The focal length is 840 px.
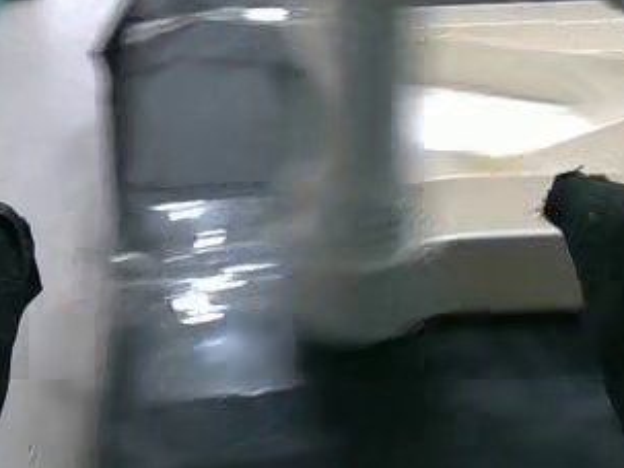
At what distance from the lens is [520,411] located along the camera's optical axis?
0.977 feet

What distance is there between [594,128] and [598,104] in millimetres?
54

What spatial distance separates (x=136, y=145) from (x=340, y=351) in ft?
0.753

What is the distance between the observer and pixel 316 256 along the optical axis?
301mm

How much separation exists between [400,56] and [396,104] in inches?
0.64

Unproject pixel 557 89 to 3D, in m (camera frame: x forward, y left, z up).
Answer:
(0.499, -0.142, 0.086)

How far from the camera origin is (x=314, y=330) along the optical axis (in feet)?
1.073

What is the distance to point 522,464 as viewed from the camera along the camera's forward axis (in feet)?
0.905

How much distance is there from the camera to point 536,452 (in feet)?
0.920

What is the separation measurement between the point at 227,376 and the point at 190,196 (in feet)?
0.490

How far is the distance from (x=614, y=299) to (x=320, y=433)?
202mm

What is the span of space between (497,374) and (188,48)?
43.1 cm

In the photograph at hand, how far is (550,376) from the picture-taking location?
1.031 ft

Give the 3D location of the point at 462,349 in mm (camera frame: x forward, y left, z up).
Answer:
(326, -55, -42)

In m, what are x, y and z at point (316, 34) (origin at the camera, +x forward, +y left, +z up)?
(0.261, -0.001, 0.064)

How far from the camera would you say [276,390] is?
0.996 ft

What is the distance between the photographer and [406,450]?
280 millimetres

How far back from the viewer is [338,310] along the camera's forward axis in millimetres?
310
